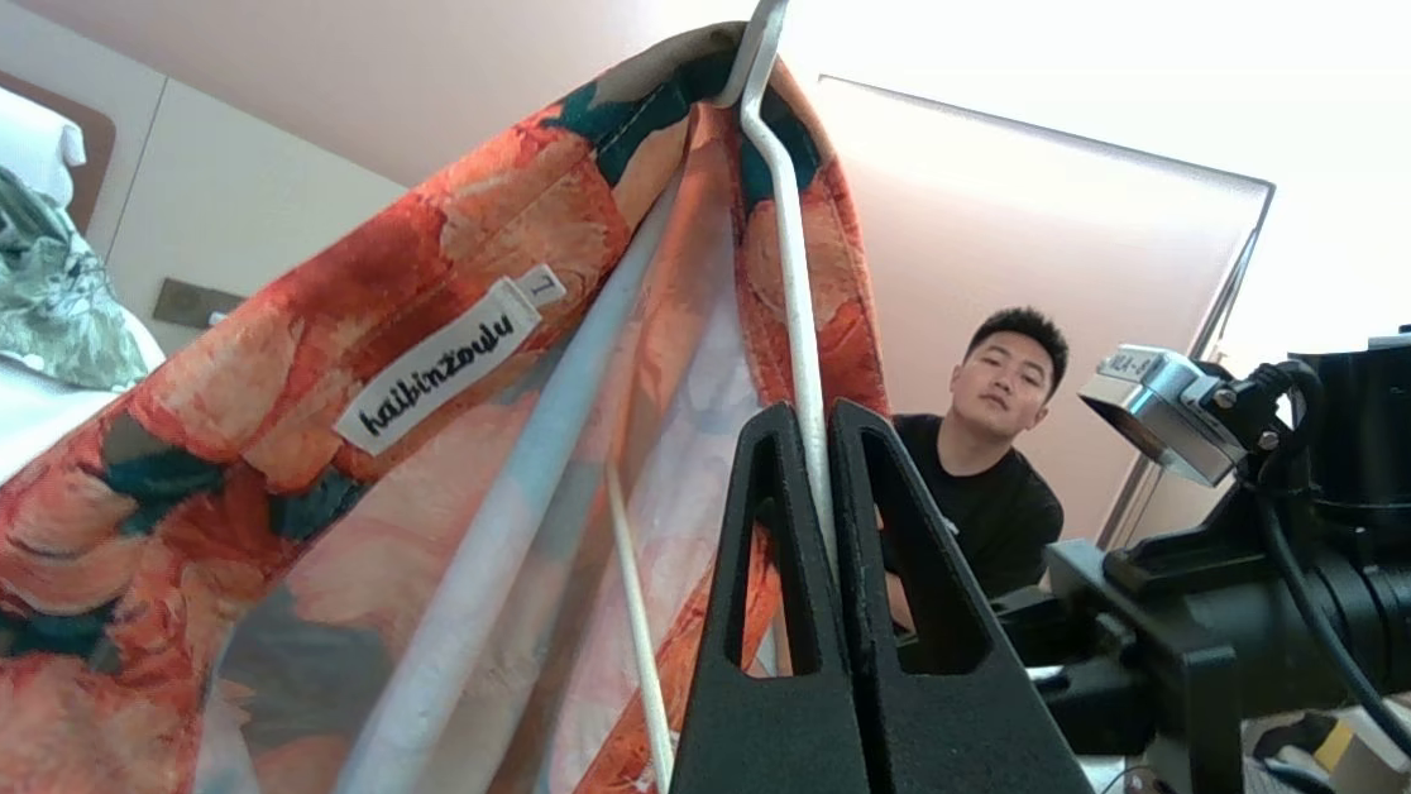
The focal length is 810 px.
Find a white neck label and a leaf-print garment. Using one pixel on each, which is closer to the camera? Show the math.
White neck label: pixel (445, 360), depth: about 17.1 cm
Leaf-print garment: pixel (20, 292), depth: about 77.0 cm
Comparison: 17.1 < 77.0
Answer: white neck label
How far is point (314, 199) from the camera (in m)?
1.806
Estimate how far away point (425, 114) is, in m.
1.913
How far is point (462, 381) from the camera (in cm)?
17.4
